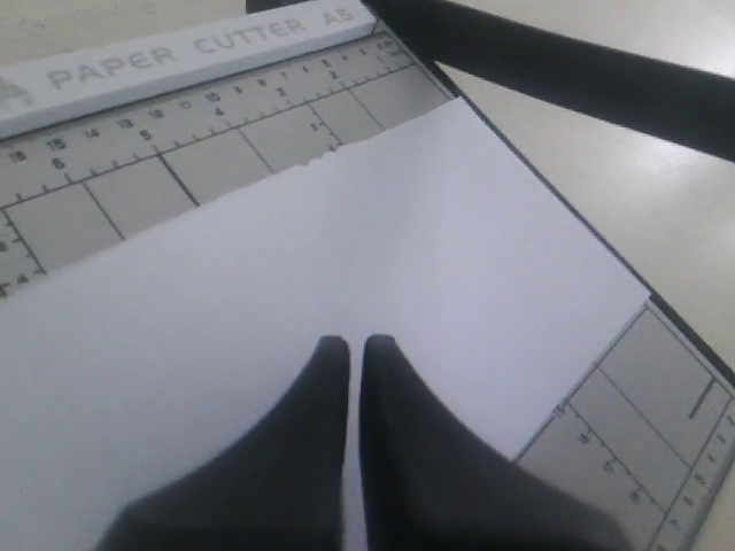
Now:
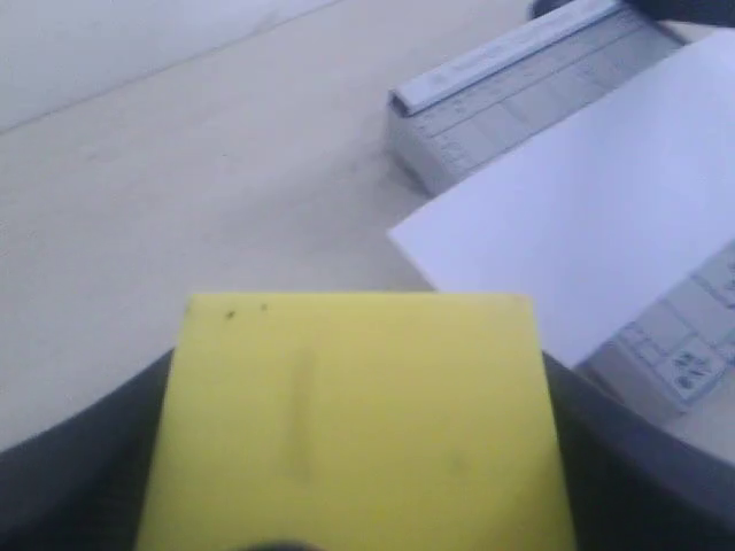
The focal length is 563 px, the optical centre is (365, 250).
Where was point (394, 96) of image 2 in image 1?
out of view
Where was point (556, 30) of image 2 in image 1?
[276, 43]
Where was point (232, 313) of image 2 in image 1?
out of view
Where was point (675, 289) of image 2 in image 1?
out of view
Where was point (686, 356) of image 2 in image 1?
out of view
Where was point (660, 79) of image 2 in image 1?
[428, 154]
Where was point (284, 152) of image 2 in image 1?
out of view
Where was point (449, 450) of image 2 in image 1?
moved
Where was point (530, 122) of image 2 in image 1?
[201, 205]
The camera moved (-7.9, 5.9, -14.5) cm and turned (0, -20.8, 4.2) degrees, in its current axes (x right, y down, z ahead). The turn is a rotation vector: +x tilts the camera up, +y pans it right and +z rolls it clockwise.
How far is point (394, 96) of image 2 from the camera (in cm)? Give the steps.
Same point in image 1: out of view, so can't triangulate
Estimated depth ≈ 32.2 cm
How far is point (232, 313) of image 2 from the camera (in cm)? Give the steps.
Same point in image 1: out of view, so can't triangulate
Estimated depth ≈ 10.1 cm
